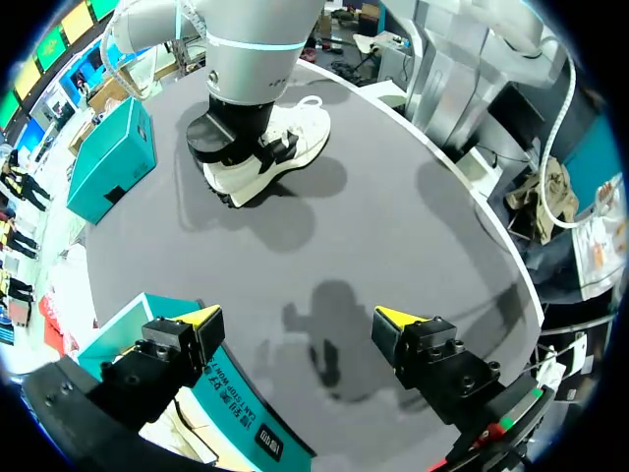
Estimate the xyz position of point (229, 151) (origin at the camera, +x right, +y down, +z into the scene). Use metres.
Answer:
(-0.099, -0.106, 0.240)

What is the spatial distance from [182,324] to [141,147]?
21.44 inches

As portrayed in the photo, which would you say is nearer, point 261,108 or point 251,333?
point 261,108

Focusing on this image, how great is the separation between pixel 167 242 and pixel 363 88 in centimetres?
110.0

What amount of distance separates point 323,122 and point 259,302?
14.62 inches

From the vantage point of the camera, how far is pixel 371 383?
0.266m

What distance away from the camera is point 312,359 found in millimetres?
287

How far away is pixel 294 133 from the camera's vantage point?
14.27 inches

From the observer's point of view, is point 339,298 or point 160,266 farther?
point 160,266

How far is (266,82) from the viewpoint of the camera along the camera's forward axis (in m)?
0.158

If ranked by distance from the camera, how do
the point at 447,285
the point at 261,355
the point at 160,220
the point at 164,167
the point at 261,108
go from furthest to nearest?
the point at 164,167 → the point at 160,220 → the point at 447,285 → the point at 261,355 → the point at 261,108

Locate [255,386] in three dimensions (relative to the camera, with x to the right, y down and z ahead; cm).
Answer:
(-8.6, 25.5, 27.0)

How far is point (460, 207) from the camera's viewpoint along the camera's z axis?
0.368 m

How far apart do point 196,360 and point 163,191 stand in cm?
48.4

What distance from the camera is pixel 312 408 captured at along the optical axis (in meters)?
0.254

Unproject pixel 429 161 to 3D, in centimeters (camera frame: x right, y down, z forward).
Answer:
(29.5, -17.3, 41.2)

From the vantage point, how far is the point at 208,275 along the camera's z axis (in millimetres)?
341

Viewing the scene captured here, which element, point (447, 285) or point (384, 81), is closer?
point (447, 285)

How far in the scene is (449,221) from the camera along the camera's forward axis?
0.357m

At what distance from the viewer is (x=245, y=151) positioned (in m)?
0.295

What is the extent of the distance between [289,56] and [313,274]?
30.5 cm

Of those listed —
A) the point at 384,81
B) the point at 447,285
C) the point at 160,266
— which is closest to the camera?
the point at 447,285

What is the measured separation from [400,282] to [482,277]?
207 millimetres
